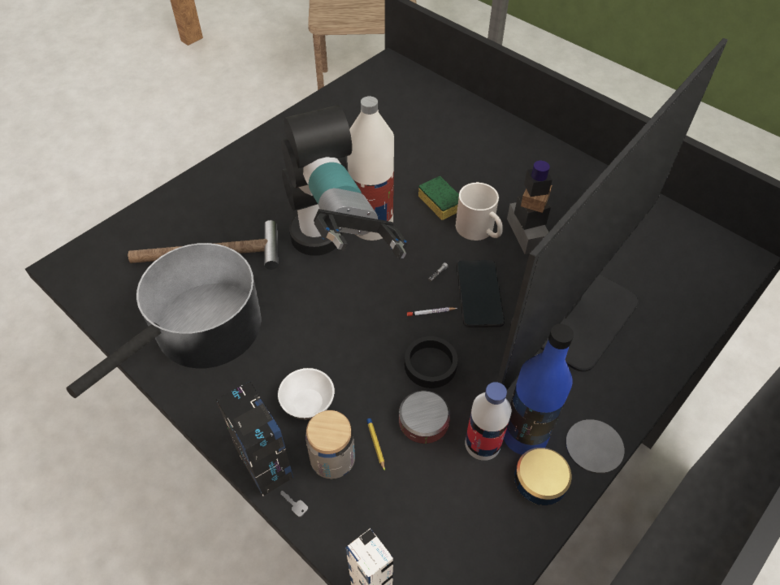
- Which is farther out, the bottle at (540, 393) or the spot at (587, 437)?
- My answer is the spot at (587, 437).
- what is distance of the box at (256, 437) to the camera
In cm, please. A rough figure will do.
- Maybe 95 cm.
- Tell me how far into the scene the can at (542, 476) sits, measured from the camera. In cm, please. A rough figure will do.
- Around 106 cm.
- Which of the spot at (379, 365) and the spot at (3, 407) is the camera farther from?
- The more distant is the spot at (3, 407).
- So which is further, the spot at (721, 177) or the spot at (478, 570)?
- The spot at (721, 177) is more distant.
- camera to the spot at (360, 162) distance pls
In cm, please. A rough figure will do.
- Roughly 124 cm.
